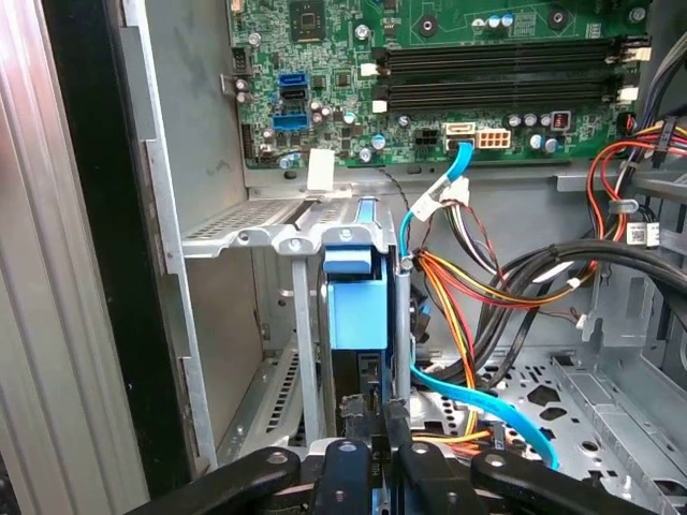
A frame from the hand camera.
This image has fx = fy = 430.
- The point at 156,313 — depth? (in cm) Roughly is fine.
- ~14 centimetres
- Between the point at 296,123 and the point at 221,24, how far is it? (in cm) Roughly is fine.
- ~7 centimetres
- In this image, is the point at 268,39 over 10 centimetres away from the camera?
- yes
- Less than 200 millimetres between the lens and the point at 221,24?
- no
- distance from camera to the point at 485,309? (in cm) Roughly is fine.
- ~26 centimetres
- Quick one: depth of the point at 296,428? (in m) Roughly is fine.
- ~0.23 metres
